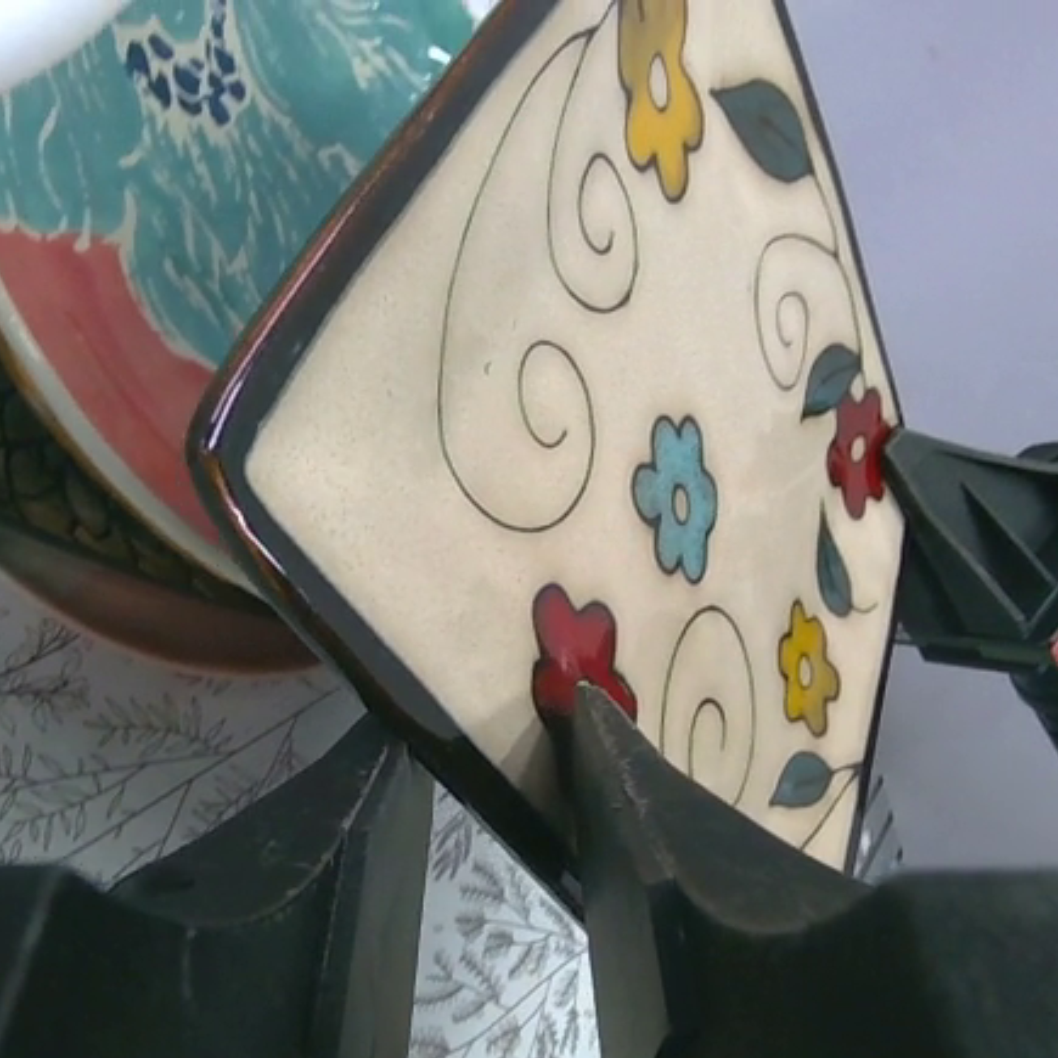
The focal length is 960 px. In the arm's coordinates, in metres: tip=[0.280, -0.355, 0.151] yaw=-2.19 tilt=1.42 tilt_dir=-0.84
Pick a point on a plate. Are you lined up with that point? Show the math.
Plate: at (538, 439)
Going straight down, the gripper lands at: (55, 800)
Gap right in the image ≈ -0.015 m, ignoring height (the point only appears right of the landing spot because of the viewpoint)
Gap up in the image ≈ 0.035 m
Image right, in the arm's axes = (cos(yaw), sin(yaw)) = (cos(-2.19), sin(-2.19)) = (-0.580, -0.814)
Image up, in the arm's axes = (-sin(yaw), cos(yaw)) = (0.814, -0.580)
Move = gap right * image right + gap up * image up = -0.015 * (-0.580, -0.814) + 0.035 * (0.814, -0.580) = (0.037, -0.008) m
Target = tip + move = (0.280, -0.355) + (0.037, -0.008) = (0.317, -0.363) m
Distance to move = sqrt(0.037^2 + (-0.008)^2) = 0.038 m
Lined up (within 0.02 m)? 0.038 >= 0.02, so no
